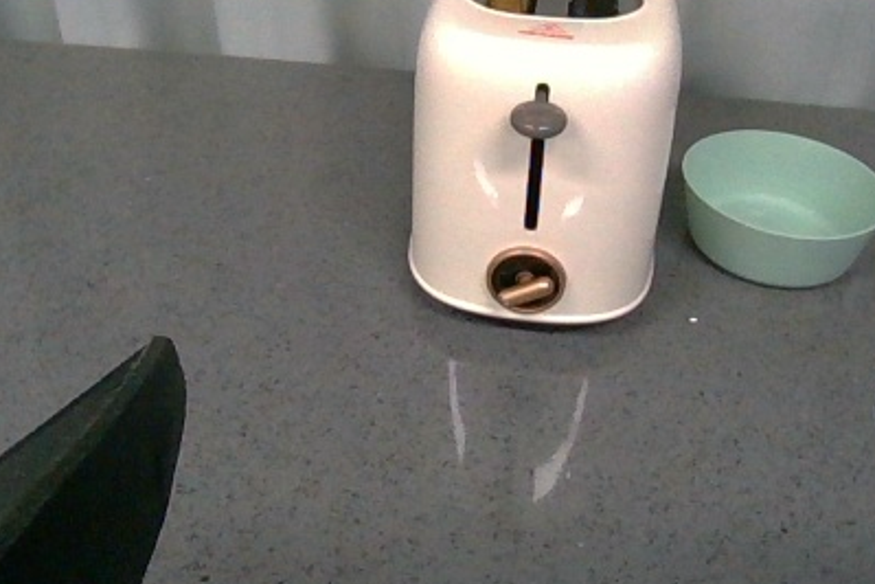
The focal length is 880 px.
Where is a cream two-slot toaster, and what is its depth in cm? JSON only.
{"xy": [542, 106], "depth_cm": 36.7}
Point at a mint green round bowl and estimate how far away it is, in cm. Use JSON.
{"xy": [786, 209], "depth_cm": 56.2}
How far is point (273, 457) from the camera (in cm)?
38.8
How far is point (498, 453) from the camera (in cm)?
39.4
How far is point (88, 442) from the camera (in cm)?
8.0
